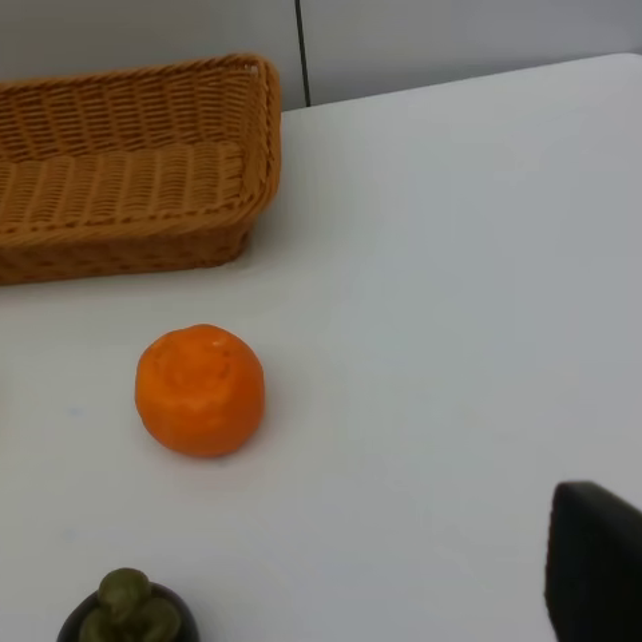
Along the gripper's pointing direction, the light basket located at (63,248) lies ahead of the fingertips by 39.4 centimetres.
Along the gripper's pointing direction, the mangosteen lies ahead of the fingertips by 16.6 centimetres.
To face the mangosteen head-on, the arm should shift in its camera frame down.
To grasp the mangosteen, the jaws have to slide left.
